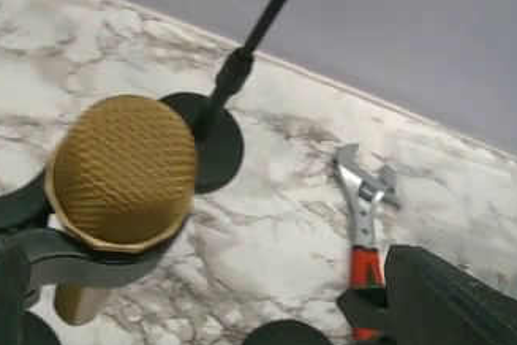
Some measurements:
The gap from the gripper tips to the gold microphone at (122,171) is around 5.3 centimetres.
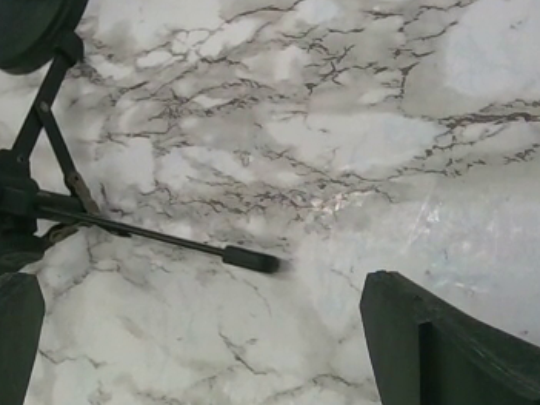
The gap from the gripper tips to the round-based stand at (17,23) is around 28.8 centimetres.
